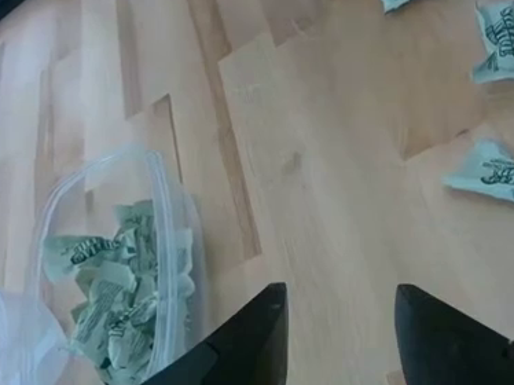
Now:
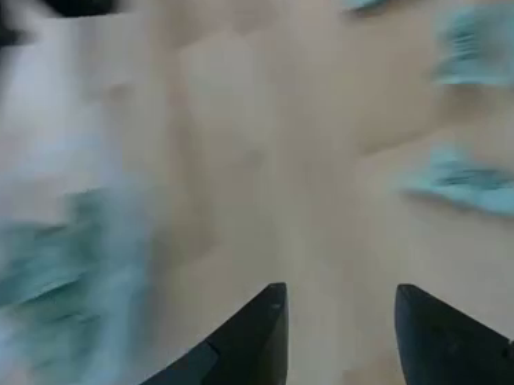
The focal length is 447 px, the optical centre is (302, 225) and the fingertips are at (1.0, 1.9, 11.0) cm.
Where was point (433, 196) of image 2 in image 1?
[477, 195]
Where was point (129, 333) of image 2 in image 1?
[179, 337]
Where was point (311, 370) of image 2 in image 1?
[356, 372]
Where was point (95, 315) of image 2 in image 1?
[146, 320]
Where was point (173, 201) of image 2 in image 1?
[219, 208]
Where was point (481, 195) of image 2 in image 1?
out of view
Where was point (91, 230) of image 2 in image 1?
[142, 239]
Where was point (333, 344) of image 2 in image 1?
[378, 345]
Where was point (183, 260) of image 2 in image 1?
[229, 265]
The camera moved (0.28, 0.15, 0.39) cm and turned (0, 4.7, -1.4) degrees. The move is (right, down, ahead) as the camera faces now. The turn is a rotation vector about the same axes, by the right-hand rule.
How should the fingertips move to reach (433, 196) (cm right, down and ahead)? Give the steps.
Match in image 1: (477, 195)
Lens distortion: small
With the camera's turn undone = (477, 195) rotated by (0, -4.7, 1.4) degrees = (437, 200)
Shift in x = 437 − 433 = 4 px, too small to triangulate
Depth ≈ 20.2 cm
Right of the camera = (x − centre x) × depth ÷ focal length = (433 − 302) × 20.2 ÷ 447 = 5.9 cm
Down from the camera = (y − centre y) × depth ÷ focal length = (196 − 225) × 20.2 ÷ 447 = -1.3 cm
Offset = (right, down, depth) − fingertips = (5.9, -1.3, 20.2) − (1.0, 1.9, 11.0) = (4.9, -3.2, 9.2) cm
Between the fingers? no
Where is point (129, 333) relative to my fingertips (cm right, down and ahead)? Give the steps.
Match in image 1: (179, 337)
Lens distortion: small
With the camera's turn undone = (179, 337) rotated by (0, -4.7, 1.4) degrees = (136, 336)
Shift in x = 136 − 129 = 7 px, too small to triangulate
Depth ≈ 21.6 cm
Right of the camera = (x − centre x) × depth ÷ focal length = (129 − 302) × 21.6 ÷ 447 = -8.4 cm
Down from the camera = (y − centre y) × depth ÷ focal length = (333 − 225) × 21.6 ÷ 447 = 5.2 cm
Offset = (right, down, depth) − fingertips = (-8.4, 5.2, 21.6) − (1.0, 1.9, 11.0) = (-9.4, 3.3, 10.6) cm
Between the fingers? no
